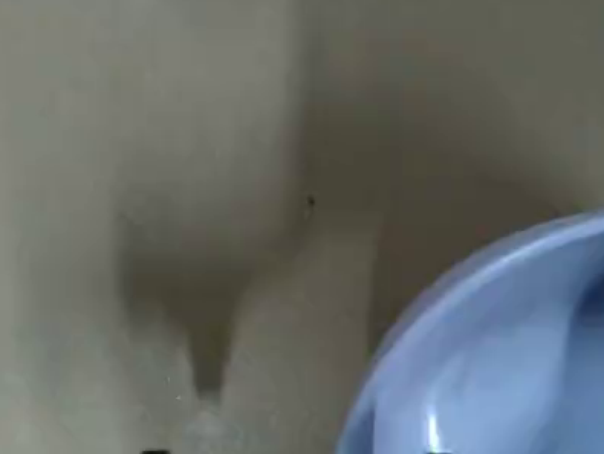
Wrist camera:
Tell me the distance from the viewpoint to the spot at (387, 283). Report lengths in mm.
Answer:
174 mm from the camera.
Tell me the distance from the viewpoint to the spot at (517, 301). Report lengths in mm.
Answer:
155 mm from the camera.
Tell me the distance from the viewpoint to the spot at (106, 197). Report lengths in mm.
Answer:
171 mm from the camera.
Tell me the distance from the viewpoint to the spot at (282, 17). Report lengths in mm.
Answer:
161 mm from the camera.
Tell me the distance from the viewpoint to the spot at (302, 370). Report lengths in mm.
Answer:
181 mm from the camera.
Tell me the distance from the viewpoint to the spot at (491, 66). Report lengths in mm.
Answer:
162 mm from the camera.
